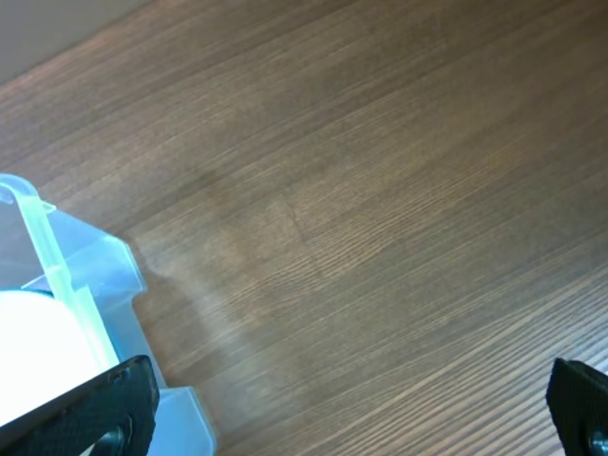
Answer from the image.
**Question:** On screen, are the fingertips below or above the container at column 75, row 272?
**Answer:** The fingertips appear below the container at column 75, row 272 in the photo.

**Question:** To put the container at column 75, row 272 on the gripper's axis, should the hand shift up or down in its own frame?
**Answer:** In gripper coordinates, pointing straight at the container at column 75, row 272 requires the gripper to move down.

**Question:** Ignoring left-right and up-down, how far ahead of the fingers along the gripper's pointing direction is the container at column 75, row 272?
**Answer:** Around 18 cm forward.

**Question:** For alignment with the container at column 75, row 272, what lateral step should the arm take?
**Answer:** 21 cm left to line up with the container at column 75, row 272.

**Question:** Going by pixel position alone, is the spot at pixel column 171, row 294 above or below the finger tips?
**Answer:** In the image, the spot at pixel column 171, row 294 is above the finger tips.

